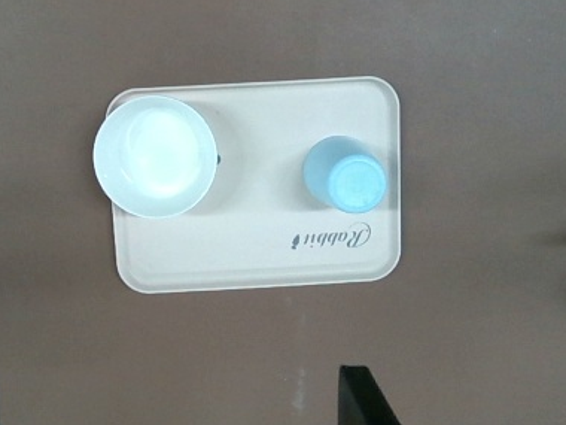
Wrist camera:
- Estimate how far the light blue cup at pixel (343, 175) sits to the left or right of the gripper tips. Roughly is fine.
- Right by 13 cm.
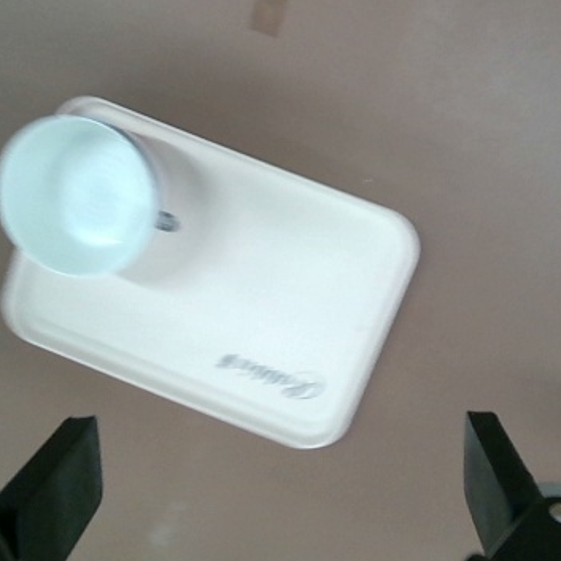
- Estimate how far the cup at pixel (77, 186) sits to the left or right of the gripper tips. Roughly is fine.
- Left by 18 cm.
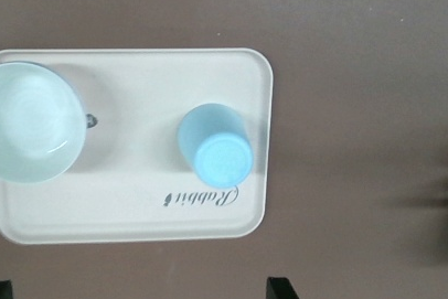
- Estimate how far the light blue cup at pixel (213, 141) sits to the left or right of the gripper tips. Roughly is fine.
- Right by 5 cm.
